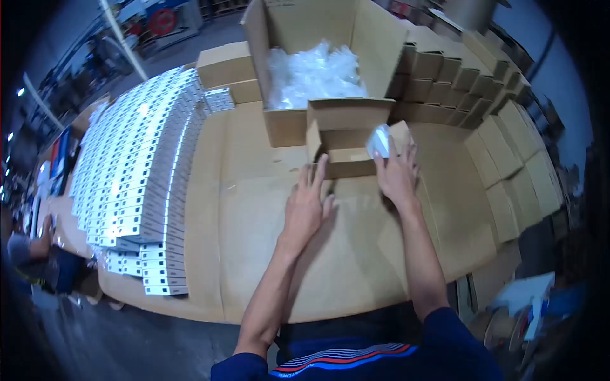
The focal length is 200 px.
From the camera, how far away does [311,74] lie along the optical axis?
50.3 centimetres

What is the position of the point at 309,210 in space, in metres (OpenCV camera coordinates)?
(0.016, 0.037, 0.363)

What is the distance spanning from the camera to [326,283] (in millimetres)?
415

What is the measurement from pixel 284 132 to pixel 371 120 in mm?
224

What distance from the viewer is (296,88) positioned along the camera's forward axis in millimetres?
463

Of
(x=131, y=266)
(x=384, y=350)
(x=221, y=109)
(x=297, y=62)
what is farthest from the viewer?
(x=221, y=109)

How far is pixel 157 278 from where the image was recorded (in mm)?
333

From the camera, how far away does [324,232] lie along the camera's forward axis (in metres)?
0.465

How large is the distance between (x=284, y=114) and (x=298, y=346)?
0.584 m

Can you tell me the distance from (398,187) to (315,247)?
0.233 meters

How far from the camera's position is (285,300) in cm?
33.9

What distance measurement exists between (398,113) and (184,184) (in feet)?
2.272

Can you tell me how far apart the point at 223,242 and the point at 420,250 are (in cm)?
45.2

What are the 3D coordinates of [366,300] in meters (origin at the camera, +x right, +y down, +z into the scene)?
(0.156, 0.259, 0.394)

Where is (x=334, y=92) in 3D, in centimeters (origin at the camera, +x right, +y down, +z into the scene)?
(9.7, -28.2, 50.6)

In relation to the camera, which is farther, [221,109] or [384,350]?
[221,109]

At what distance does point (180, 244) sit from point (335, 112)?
51.8cm

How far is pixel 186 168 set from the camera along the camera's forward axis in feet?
1.682

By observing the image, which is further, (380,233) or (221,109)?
(221,109)

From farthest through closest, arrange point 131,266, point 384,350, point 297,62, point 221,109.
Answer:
point 221,109 > point 297,62 > point 131,266 > point 384,350

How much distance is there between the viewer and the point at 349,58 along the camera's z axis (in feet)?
1.672

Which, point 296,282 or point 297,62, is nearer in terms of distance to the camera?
point 296,282

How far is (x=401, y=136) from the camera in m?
0.416
